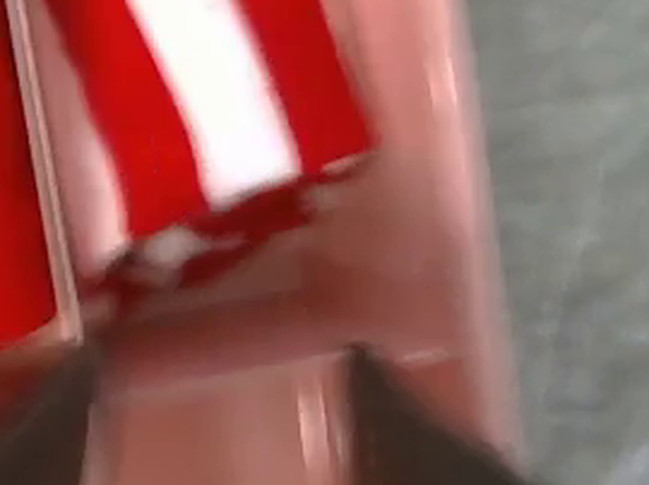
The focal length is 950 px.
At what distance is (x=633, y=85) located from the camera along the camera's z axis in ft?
0.81

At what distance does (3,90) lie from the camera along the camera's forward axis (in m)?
0.16

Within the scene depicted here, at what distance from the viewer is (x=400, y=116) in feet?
0.50

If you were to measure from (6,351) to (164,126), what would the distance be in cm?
5.1

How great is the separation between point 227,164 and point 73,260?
0.102 ft

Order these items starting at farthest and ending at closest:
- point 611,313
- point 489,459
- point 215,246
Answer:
point 611,313 > point 215,246 > point 489,459

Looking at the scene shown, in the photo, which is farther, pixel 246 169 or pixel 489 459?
pixel 246 169

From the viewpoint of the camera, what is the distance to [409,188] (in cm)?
15.4

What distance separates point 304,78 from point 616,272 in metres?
0.13

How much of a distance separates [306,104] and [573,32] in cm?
11.2

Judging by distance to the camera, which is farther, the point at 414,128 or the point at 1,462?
the point at 414,128

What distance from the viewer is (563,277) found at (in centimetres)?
24.7

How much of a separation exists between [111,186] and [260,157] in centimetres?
2.5

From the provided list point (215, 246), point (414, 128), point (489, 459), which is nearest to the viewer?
point (489, 459)

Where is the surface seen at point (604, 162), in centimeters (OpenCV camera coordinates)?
(7.1, -2.0, 24.6)

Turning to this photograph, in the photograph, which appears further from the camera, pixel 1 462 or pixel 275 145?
pixel 275 145

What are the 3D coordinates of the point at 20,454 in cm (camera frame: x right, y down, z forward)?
(-3.7, 2.6, 11.3)

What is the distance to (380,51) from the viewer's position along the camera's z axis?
5.90 inches

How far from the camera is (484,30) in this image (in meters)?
0.23

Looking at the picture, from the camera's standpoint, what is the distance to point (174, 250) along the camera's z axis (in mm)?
166

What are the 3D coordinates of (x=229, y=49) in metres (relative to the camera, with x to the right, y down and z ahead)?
(-0.015, -0.031, 0.152)

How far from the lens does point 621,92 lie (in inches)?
9.68
